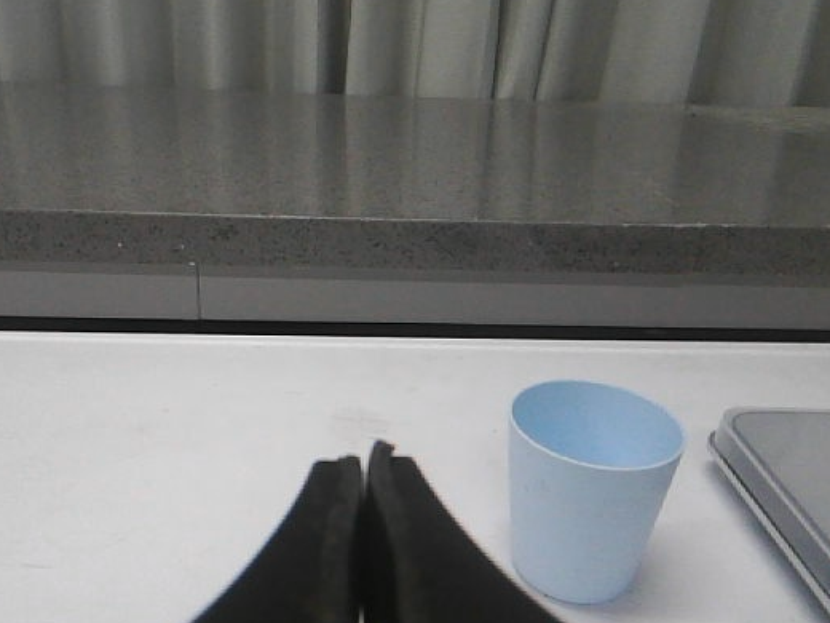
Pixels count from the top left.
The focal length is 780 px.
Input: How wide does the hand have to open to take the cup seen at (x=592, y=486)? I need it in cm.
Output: 6.7 centimeters
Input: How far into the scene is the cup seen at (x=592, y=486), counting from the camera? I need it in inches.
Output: 12.6 inches
